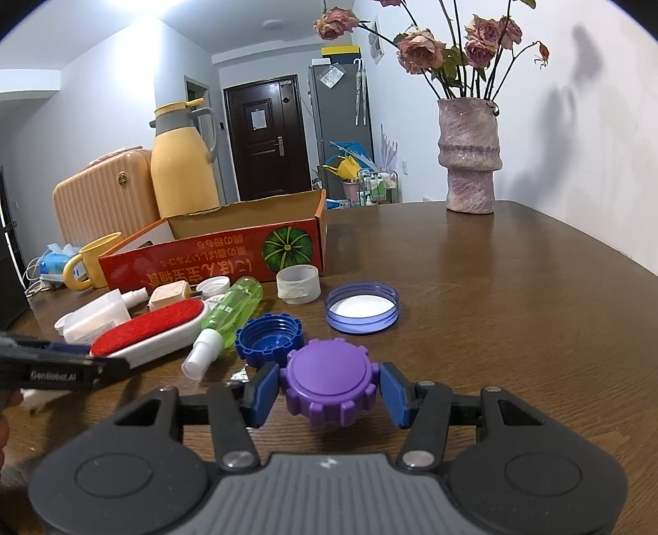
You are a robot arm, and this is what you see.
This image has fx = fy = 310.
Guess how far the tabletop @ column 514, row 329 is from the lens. Around 231 millimeters.
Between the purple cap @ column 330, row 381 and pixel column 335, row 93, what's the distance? Around 3206 millimeters.
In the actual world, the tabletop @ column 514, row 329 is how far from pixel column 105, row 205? Around 775 millimeters.
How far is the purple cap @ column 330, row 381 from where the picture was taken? Around 134 millimeters.
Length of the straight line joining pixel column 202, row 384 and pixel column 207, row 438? Around 58 millimeters.
